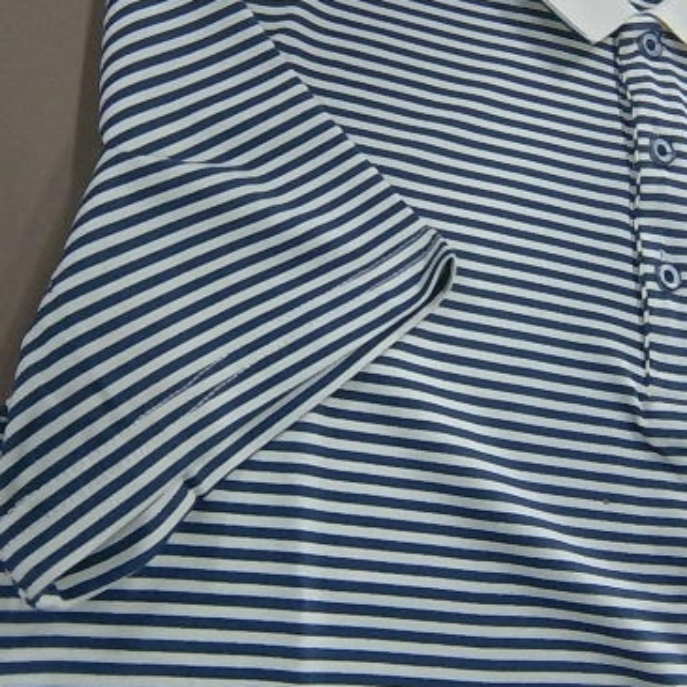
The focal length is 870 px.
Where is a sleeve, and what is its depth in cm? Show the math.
Position in the image: (244, 263)
Endpoints: (72, 224), (436, 304)
Size in pixels = sqrt((436 - 72)^2 + (304 - 224)^2) = 373 px
Physical size: about 11.9 cm
Distance = focal length * physical size / size in pixels = 870 * 11.9 / 373 = 27.8 cm
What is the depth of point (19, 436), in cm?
23.7
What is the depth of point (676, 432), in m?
0.306
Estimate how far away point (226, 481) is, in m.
0.255
